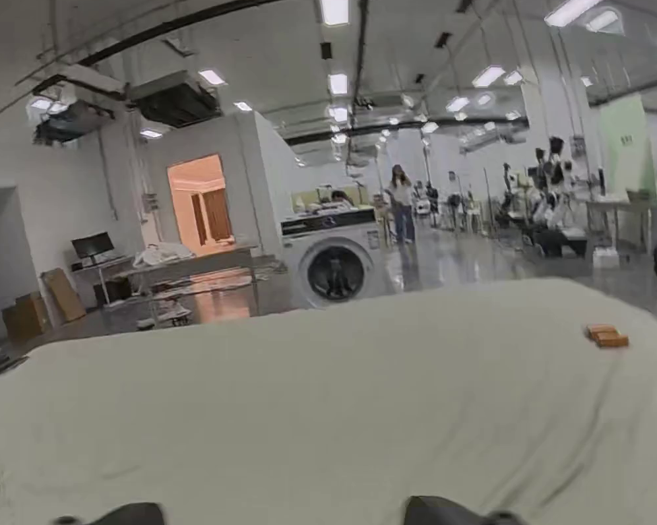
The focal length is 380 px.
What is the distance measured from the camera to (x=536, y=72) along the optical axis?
19.719 feet

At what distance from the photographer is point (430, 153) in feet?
26.973

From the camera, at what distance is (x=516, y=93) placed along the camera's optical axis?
26.035 feet

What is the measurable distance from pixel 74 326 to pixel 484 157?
8.632 meters

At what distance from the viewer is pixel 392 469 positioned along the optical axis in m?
0.390

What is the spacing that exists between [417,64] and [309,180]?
12.823ft

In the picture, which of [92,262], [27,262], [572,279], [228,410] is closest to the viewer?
[228,410]

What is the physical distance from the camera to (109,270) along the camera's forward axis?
6040mm

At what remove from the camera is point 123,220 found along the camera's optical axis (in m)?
6.484

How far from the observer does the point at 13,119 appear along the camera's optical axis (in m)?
5.161

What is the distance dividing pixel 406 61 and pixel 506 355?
9308 millimetres

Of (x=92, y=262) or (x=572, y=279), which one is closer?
(x=572, y=279)

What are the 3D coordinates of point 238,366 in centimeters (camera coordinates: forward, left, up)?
(77.3, 19.5, -22.3)

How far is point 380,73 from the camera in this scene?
8.438 m

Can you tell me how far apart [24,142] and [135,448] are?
666.0 cm

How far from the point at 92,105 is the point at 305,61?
503.0 centimetres

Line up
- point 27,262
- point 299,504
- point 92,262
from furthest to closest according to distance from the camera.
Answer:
point 92,262 → point 27,262 → point 299,504

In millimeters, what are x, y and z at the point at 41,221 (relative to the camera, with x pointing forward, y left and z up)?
(4864, 4516, 882)

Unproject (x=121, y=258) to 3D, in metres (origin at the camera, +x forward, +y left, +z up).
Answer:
(5.948, 3.613, 0.187)

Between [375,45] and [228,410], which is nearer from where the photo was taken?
[228,410]

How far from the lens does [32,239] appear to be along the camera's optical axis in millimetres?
4624

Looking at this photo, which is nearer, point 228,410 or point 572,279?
point 228,410

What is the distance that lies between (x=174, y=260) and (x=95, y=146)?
5760 millimetres
